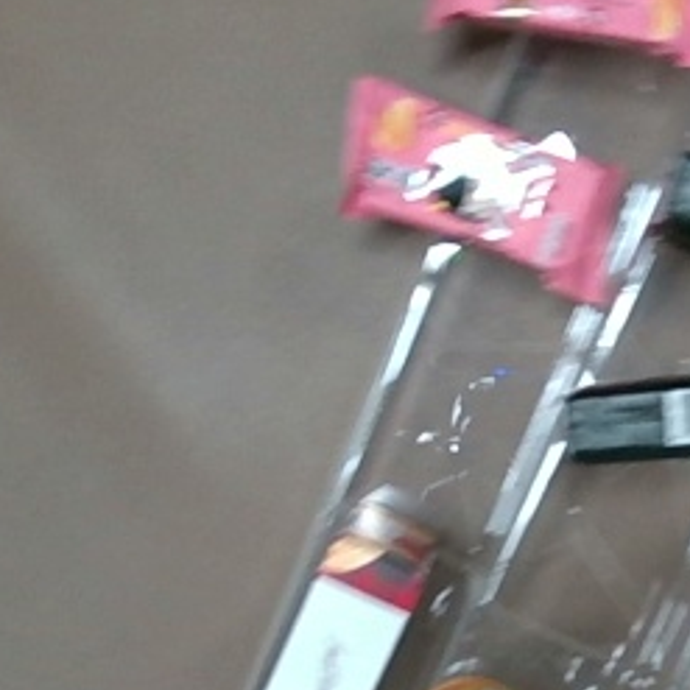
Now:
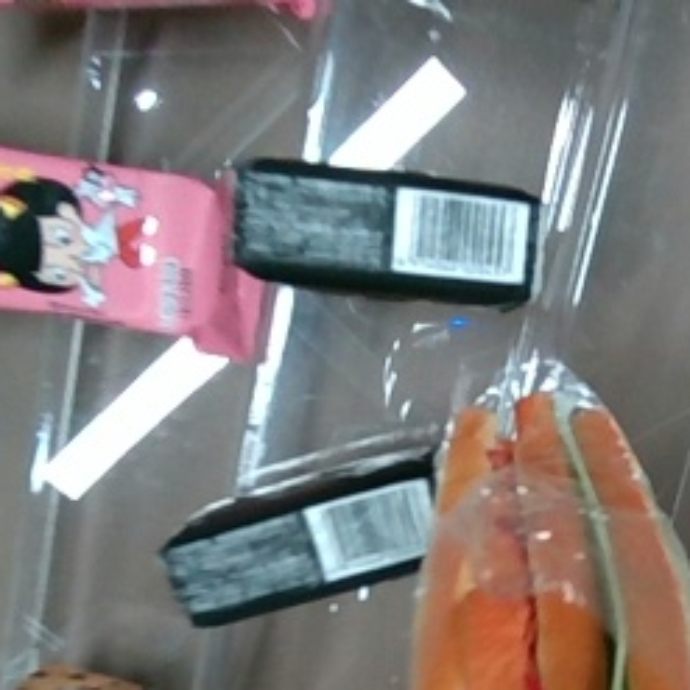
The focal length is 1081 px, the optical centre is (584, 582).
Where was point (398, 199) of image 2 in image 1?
out of view
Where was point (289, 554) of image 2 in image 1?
[650, 420]
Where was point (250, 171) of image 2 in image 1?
[684, 158]
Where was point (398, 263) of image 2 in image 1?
out of view
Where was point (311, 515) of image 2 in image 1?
[671, 396]
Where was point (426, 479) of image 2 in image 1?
out of view
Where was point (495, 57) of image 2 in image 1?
out of view
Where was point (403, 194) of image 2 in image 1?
out of view
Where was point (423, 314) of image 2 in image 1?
out of view
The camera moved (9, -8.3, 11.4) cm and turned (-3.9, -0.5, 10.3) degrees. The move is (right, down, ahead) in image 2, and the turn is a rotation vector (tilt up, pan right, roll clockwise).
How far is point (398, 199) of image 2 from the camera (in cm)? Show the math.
Same point in image 1: out of view, so can't triangulate
Estimated depth ≈ 25.8 cm
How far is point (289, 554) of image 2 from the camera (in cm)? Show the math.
Same point in image 1: (650, 420)
Lens distortion: small
Corrected for the turn = (650, 420) rotated by (3.9, 0.5, -10.3) degrees = (623, 334)
Shift in x = 623 - 289 = 334 px
Pixels from centre = 623 - 584 = 39 px
Depth = (focal length · move right - pixels from centre · move ahead) / shift = (1081 · 9 - 39 · 11.4) / 334 = (9729 - 444.6) / 334 = 9284.4 / 334 = 27.8 cm
